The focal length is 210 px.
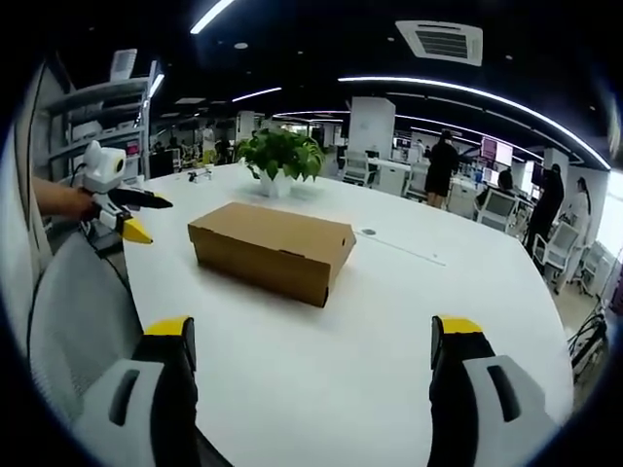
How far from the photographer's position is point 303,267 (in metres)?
0.297

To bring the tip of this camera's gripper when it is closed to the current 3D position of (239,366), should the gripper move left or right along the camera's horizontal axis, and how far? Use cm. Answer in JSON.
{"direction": "left", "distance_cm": 10.3}

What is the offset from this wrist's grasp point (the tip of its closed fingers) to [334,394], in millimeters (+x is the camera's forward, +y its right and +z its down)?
(54, 15, 137)

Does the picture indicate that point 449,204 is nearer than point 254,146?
No

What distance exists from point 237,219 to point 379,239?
0.383m

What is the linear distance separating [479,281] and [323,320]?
1.348ft

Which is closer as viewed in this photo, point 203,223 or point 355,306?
point 355,306

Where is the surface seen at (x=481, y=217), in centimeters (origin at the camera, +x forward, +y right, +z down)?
(185.3, 204.0, -15.2)

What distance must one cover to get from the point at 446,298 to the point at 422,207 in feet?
2.264

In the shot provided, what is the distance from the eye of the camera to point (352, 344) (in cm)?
25.3

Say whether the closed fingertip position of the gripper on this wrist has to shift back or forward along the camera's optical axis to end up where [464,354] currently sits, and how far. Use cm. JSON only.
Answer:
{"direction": "back", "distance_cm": 7.5}

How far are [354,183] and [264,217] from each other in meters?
3.316

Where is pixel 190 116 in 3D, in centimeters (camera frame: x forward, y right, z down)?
(499.8, -392.0, -366.3)

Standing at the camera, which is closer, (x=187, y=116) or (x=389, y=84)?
(x=389, y=84)

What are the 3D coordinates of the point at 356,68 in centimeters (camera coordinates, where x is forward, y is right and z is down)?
(310.7, 89.3, -324.3)

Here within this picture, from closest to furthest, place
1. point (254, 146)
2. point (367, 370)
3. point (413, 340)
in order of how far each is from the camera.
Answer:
point (367, 370), point (413, 340), point (254, 146)

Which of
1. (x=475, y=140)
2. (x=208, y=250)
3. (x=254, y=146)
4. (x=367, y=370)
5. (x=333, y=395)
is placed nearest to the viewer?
(x=333, y=395)

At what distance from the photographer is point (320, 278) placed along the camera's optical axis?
0.969 feet

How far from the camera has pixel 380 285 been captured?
0.379 m

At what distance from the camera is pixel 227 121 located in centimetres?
557.4

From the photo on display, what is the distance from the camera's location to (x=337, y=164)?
518.6 cm

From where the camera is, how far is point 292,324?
28.3cm

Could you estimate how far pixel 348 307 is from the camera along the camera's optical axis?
12.63 inches

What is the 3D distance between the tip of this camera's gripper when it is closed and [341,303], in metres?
0.218

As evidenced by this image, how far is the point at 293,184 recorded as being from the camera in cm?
111.3

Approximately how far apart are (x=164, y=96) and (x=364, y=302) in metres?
6.739

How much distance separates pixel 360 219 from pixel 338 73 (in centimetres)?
438.9
